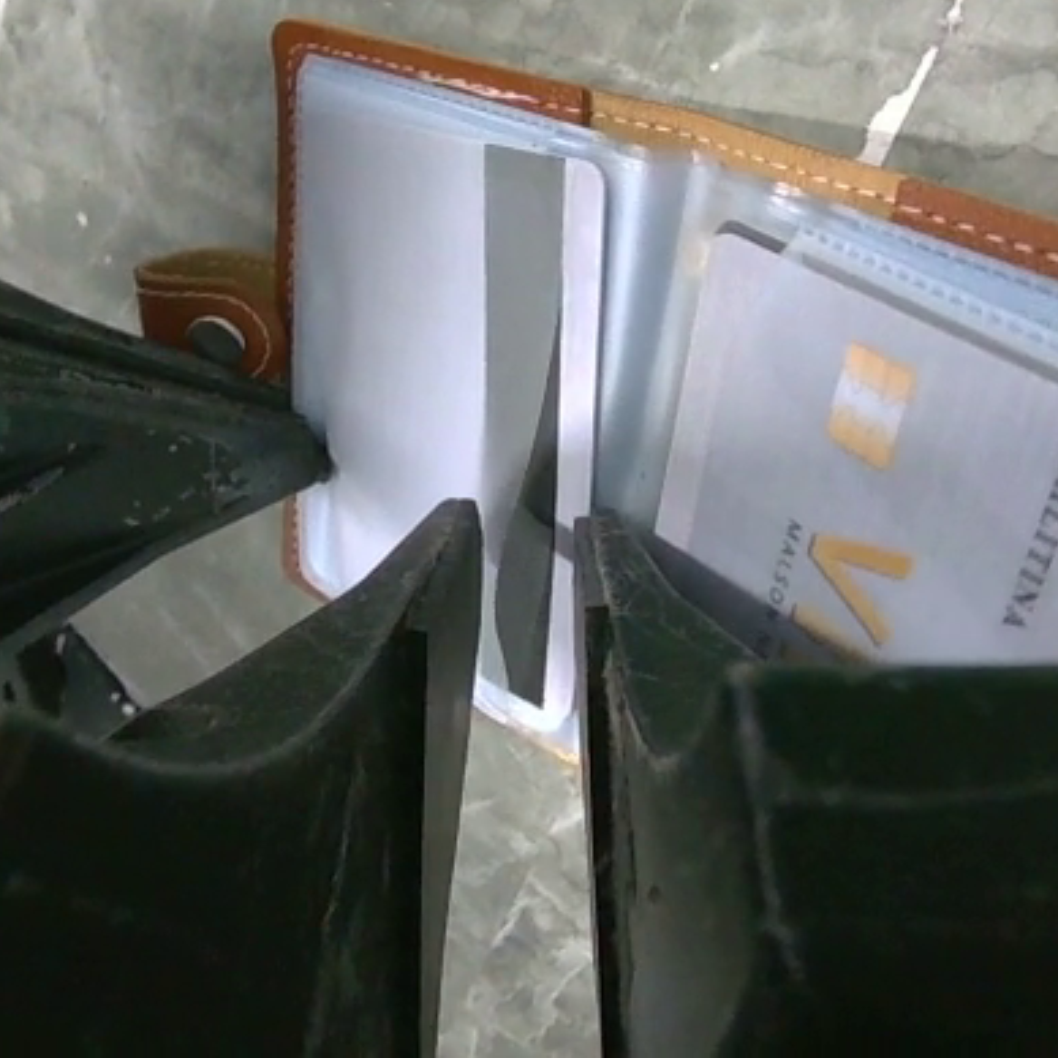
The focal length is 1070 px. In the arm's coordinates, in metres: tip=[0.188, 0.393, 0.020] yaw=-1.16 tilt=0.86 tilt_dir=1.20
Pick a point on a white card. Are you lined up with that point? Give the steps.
White card: at (917, 493)
Spot straight below the gripper: (550, 515)
Offset right in the picture ≈ 0.055 m
Offset up in the picture ≈ 0.021 m
Picture right, in the arm's axes = (cos(yaw), sin(yaw)) = (cos(-1.16), sin(-1.16)) = (0.399, -0.917)
Picture up, in the arm's axes = (-sin(yaw), cos(yaw)) = (0.917, 0.399)
Move = offset right * picture right + offset up * picture up = 0.055 * (0.399, -0.917) + 0.021 * (0.917, 0.399) = (0.041, -0.042) m
Goal = tip + move = (0.188, 0.393) + (0.041, -0.042) = (0.229, 0.351) m
Length of the move = sqrt(0.041^2 + (-0.042)^2) = 0.059 m
Lined up (within 0.02 m)? 0.059 >= 0.02, so no
